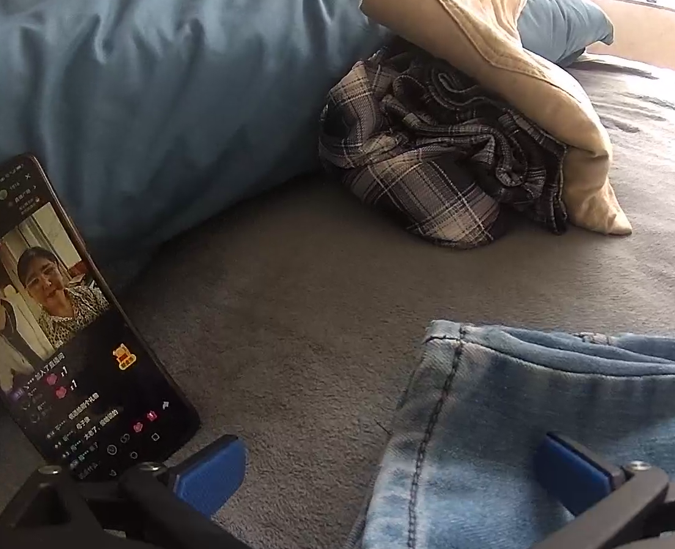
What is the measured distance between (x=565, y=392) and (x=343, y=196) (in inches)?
8.89

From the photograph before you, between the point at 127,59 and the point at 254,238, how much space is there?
0.465ft

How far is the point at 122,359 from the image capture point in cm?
18.6

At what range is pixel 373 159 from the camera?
26.6 centimetres

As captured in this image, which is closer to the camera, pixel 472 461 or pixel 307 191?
pixel 472 461

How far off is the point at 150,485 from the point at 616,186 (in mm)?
345

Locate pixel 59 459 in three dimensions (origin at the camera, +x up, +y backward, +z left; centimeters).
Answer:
(-7.7, -16.6, 12.8)

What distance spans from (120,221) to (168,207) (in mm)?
32

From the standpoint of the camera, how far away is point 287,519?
5.68 inches

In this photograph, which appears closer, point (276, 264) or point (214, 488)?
point (214, 488)

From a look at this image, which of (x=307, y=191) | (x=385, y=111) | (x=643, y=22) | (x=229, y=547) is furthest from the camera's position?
(x=643, y=22)

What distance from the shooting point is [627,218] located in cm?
25.8

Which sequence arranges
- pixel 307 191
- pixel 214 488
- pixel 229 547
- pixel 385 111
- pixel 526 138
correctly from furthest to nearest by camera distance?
pixel 307 191, pixel 385 111, pixel 526 138, pixel 214 488, pixel 229 547

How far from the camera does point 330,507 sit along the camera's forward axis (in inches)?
5.73

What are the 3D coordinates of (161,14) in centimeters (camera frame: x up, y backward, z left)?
(15.2, -22.0, 10.5)

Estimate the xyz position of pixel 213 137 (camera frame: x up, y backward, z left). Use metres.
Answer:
(0.080, -0.251, 0.073)

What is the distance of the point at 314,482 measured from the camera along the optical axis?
0.507 ft

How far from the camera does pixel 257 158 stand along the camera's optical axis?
0.278m

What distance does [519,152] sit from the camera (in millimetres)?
252

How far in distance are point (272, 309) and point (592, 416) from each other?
0.539 ft

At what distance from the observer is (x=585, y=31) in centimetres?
54.0

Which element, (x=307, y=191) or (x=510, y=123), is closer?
(x=510, y=123)

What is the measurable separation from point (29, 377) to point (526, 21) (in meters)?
0.574
